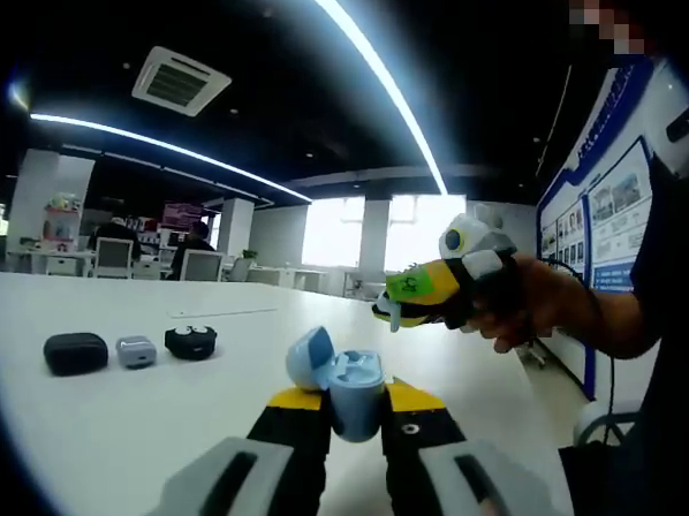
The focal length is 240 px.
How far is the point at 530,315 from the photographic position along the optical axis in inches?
7.17

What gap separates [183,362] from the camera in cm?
21.7

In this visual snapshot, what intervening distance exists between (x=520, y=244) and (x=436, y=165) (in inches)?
91.84

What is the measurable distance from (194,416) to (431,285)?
8.02 inches

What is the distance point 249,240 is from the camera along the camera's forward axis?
22.506 ft

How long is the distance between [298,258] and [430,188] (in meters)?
3.507

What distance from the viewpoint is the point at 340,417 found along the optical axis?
0.088 m

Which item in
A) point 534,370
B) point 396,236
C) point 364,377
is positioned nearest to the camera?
point 364,377

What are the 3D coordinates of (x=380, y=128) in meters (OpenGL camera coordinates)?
(0.474, 1.771, -2.948)

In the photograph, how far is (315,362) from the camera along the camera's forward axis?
3.81 inches

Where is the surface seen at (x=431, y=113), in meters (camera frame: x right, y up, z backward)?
(1.016, 1.752, -2.407)

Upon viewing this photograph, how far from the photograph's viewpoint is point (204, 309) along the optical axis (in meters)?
0.482

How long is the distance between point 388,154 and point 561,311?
4.019 metres

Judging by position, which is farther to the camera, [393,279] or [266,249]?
[266,249]

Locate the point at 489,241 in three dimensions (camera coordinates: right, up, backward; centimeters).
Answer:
(13.9, 1.8, -20.5)

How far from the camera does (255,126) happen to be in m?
2.853

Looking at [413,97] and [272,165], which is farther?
[272,165]

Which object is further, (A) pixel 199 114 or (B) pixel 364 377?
(A) pixel 199 114

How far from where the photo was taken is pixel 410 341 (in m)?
0.428

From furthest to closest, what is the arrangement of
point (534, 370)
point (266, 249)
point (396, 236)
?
point (266, 249) → point (396, 236) → point (534, 370)

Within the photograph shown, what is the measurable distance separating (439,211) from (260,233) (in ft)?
15.833

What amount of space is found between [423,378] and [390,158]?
161.36 inches

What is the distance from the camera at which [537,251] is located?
352.0 centimetres
